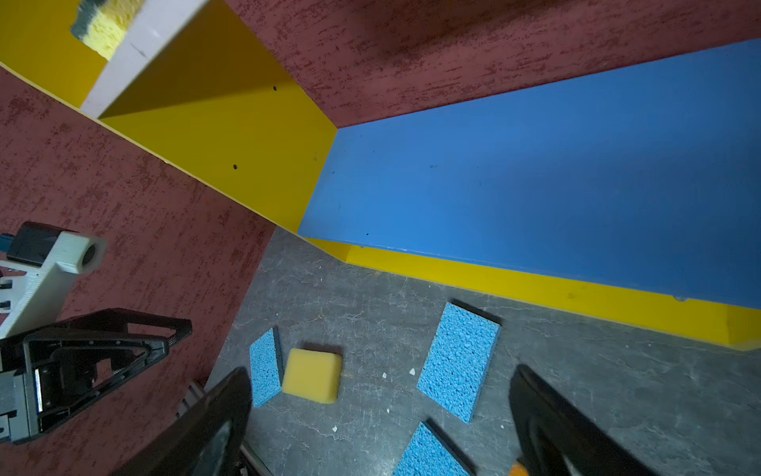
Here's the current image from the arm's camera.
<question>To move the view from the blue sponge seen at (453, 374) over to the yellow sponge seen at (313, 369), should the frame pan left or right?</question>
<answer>left</answer>
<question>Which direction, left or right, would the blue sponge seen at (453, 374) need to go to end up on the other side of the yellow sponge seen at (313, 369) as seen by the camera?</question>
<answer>left</answer>
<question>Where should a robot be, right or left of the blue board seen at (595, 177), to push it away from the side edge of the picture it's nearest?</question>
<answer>right</answer>
